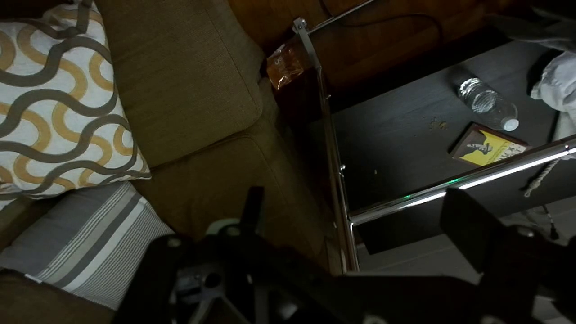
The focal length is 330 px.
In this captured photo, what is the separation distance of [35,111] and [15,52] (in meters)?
0.121

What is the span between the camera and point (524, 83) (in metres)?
0.793

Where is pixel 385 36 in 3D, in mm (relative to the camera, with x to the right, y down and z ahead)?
(332, -447, 1160)

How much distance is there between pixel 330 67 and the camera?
1.230 meters

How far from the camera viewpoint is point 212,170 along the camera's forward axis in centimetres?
94.7

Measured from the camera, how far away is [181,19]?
2.540 ft

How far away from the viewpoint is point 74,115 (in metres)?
0.758

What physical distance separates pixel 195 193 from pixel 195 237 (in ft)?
0.609

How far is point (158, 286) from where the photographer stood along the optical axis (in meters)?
0.088

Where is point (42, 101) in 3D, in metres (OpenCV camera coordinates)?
(-0.533, -0.132, 0.708)

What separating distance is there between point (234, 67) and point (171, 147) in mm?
301

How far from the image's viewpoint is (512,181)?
3.082 ft

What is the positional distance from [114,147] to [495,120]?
35.09 inches

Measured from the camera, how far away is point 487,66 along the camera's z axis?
2.549 ft

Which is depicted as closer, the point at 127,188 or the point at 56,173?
the point at 56,173

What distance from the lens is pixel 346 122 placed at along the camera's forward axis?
87.3cm

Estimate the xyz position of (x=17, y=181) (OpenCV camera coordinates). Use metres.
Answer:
(-0.633, 0.042, 0.765)

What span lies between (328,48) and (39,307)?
1.137m

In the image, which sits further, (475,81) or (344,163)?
(344,163)

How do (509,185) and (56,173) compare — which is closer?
(56,173)

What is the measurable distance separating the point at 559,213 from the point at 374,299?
1611mm
